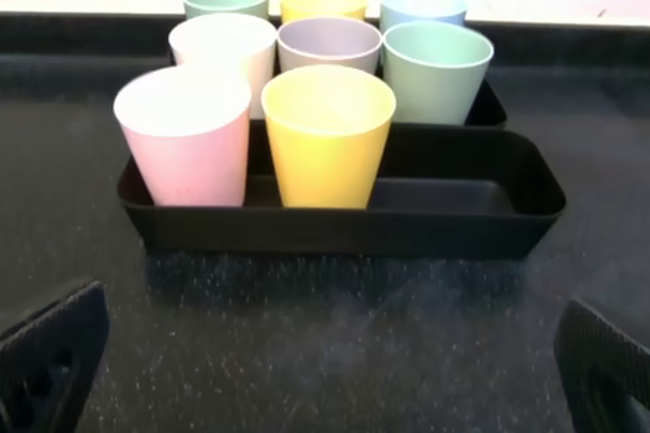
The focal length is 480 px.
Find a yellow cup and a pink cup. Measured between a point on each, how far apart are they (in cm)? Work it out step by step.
Yellow cup: at (325, 135), depth ≈ 23.8 cm
Pink cup: at (188, 138), depth ≈ 23.9 cm
Offset across the image ≈ 6.9 cm
Depth offset = 23.9 - 23.8 = 0.1 cm
Distance = √(offset across the image² + depth offset²) = √(6.9² + 0.1²) = 6.9 cm
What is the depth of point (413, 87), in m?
0.317
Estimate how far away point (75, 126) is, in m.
0.399
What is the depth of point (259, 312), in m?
0.256
